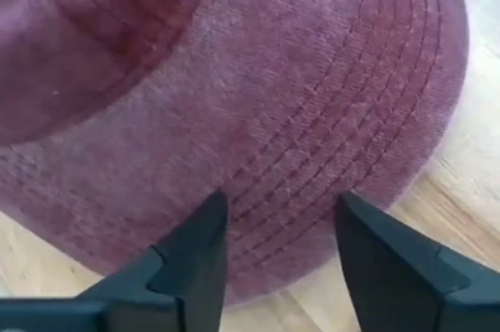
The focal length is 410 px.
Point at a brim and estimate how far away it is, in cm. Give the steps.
Pixel: (288, 112)
Endpoints: (32, 229), (462, 0)
Apparent span = sqrt((462 - 32)^2 + (229 - 0)^2) = 487 px
Real span: about 15.3 cm
Depth = focal length * real span / apparent span = 410 * 15.3 / 487 = 12.9 cm
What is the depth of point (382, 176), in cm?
11.4
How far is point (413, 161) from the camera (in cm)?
11.2
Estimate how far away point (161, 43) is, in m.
0.130
